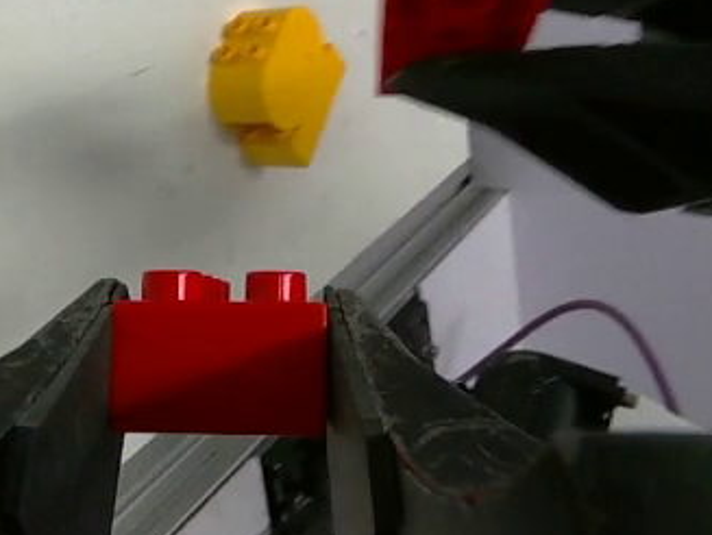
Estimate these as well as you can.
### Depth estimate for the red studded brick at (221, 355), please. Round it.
13cm

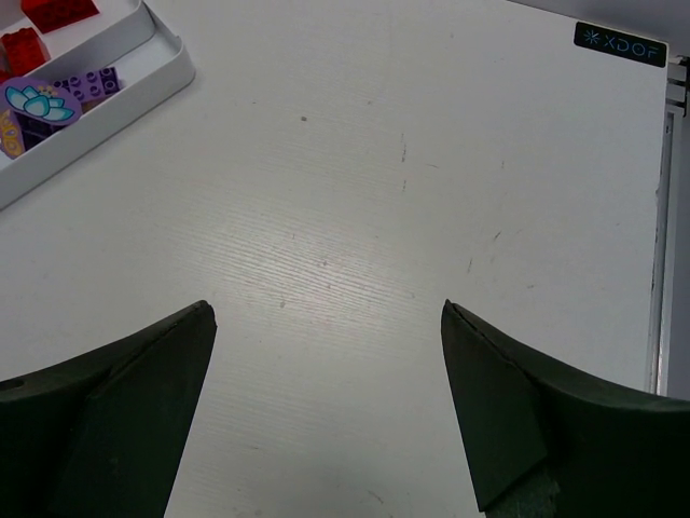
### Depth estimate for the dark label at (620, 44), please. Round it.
49cm

